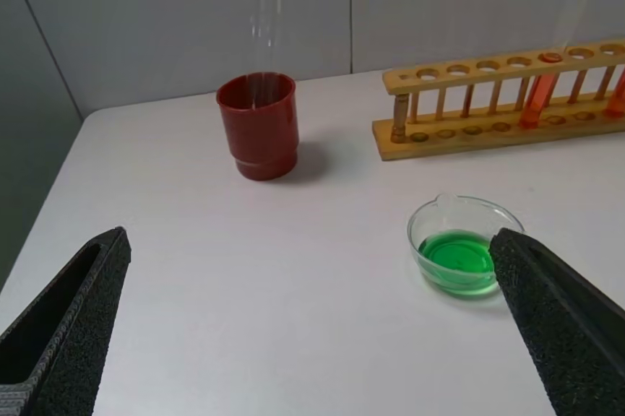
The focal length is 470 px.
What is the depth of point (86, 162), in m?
0.58
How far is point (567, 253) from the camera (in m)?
0.39
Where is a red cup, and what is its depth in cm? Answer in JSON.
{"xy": [259, 123], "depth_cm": 45.9}
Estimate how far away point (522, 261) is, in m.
0.11
